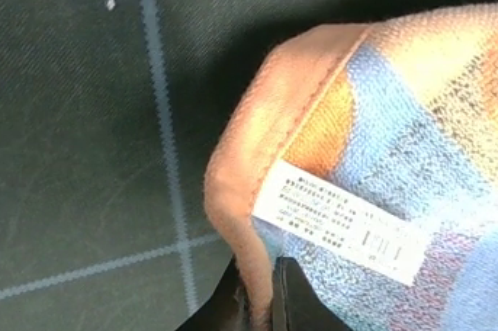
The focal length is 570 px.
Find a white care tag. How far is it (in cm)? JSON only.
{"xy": [298, 202], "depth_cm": 14.8}
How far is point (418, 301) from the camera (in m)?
0.175
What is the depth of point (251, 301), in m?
0.114
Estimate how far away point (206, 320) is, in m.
0.097
